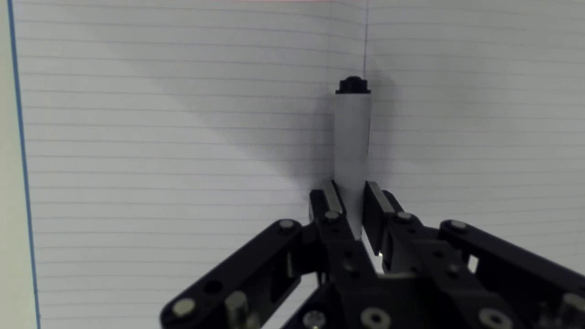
Question: In terms of depth, which comes first from the camera: the surface at (406,93) or the marker @ (352,128)? Reply in plain English.
Answer: Between the marker @ (352,128) and the surface at (406,93), the nearer to the camera turns out to be the marker @ (352,128).

Question: What depth does the camera see the surface at (184,112) at? In centimeters, please. Reply in plain English.
Answer: The range from the camera to the surface at (184,112) is 16.1 cm.

Question: Which of these is closer to the viewer: the surface at (364,315) or the surface at (265,253)? Reply in plain English.
Answer: Between the surface at (364,315) and the surface at (265,253), the one that comes first in depth is the surface at (364,315).

Question: What's the distance from my viewpoint to the surface at (250,186)? In centimeters, please. Reply in plain English.
Answer: The surface at (250,186) is at a depth of 17.1 cm.

Question: hey which is further back, the surface at (124,150) or the surface at (327,229)
Reply in plain English.
Answer: Measured from the camera, the farther of the surface at (124,150) and the surface at (327,229) is the surface at (124,150).

